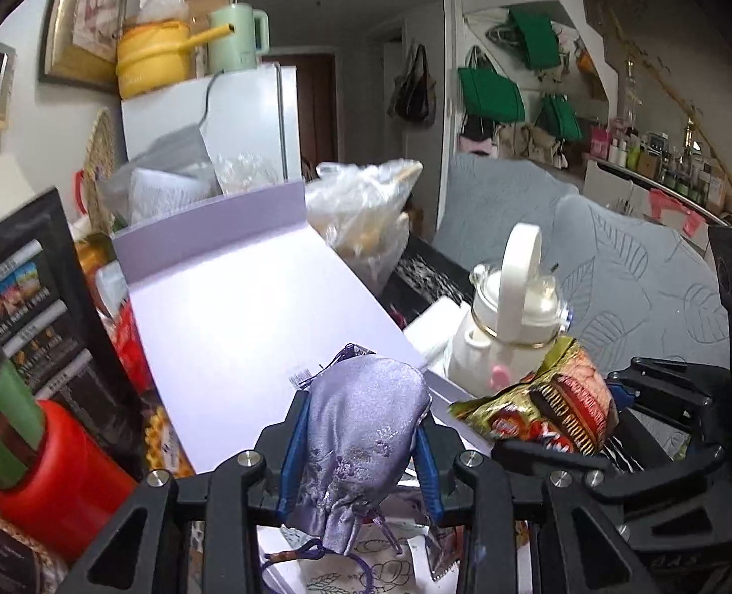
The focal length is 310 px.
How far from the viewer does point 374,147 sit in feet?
9.398

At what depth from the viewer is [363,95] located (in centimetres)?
274.7

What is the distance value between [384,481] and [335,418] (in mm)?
27

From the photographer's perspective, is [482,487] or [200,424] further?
[200,424]

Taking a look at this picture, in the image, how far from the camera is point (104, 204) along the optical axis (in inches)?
13.47

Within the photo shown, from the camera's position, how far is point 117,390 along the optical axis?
0.675 ft

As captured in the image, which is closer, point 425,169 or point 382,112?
point 425,169

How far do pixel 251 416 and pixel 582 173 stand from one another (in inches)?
105.57

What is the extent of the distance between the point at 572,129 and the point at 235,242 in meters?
2.540

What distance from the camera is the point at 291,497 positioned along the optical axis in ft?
0.224

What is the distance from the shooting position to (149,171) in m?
0.332

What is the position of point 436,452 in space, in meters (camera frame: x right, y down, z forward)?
(0.021, 0.045, 0.080)

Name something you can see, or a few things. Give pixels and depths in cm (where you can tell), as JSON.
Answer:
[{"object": "grey cushion", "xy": [634, 282]}, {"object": "black pouch", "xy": [21, 302]}, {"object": "clear plastic bag", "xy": [363, 211]}, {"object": "lilac satin drawstring pouch", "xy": [358, 432], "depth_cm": 9.1}, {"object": "open lavender box", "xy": [237, 302], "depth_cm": 26.9}, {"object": "packet", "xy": [549, 402], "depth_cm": 10.8}]

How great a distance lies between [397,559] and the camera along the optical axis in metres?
0.120

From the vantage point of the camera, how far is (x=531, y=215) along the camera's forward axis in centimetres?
67.6

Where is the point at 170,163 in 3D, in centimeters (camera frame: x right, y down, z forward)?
(-27.8, -19.9, 34.9)

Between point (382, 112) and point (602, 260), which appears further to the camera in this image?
point (382, 112)

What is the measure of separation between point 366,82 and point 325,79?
0.735 metres
